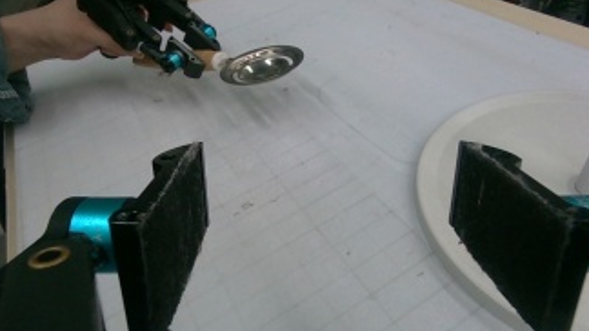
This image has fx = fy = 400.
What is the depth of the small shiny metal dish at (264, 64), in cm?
34.0
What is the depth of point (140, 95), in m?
0.43
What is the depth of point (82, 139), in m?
0.39
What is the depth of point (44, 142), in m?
0.39
